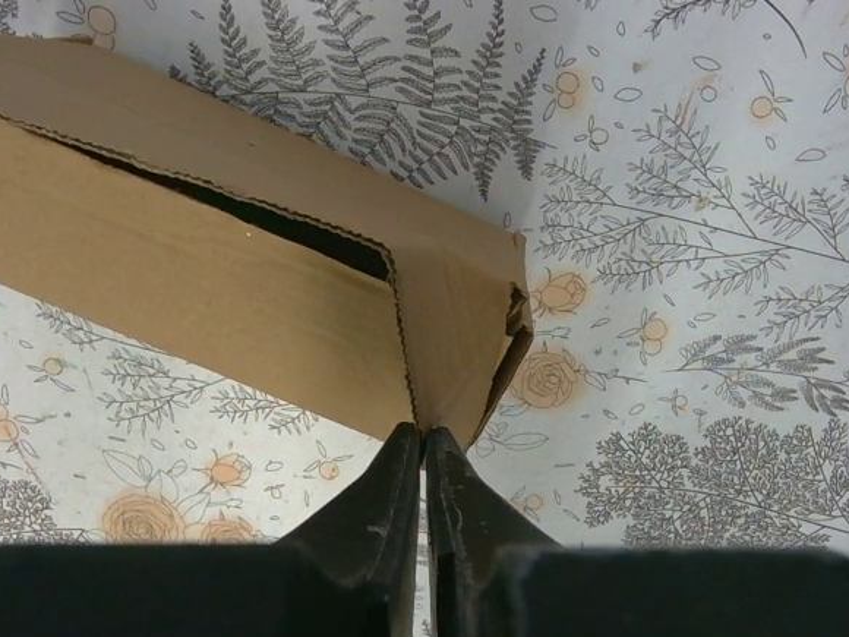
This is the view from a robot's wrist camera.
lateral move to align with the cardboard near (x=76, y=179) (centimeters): left: 8.8
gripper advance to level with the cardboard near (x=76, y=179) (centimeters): 5.6
